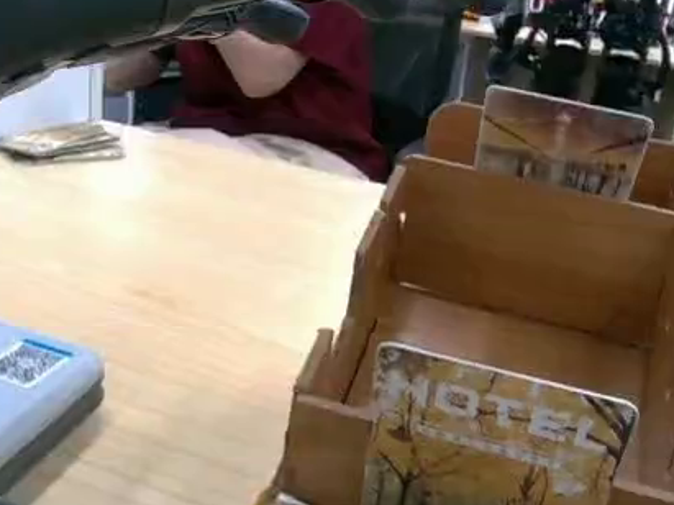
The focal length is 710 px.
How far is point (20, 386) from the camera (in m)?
0.247
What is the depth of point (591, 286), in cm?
25.8
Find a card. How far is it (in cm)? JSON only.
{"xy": [496, 450], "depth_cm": 15.6}
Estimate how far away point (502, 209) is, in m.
0.254
